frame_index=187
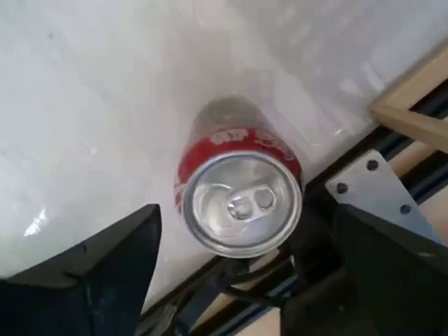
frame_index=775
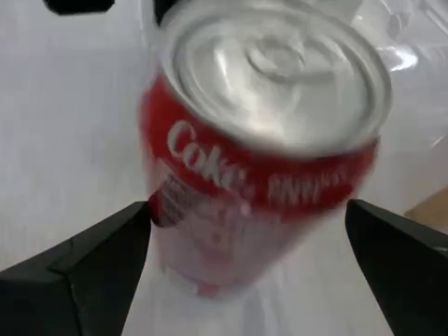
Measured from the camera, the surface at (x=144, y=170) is 19.1 cm away.
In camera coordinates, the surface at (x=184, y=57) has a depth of 6.6 cm.
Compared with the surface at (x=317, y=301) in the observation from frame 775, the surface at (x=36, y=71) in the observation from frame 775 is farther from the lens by 5.7 cm.
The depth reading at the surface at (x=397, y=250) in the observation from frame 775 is 8.0 cm.
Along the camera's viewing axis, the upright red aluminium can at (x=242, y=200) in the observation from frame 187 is 14.8 cm out.
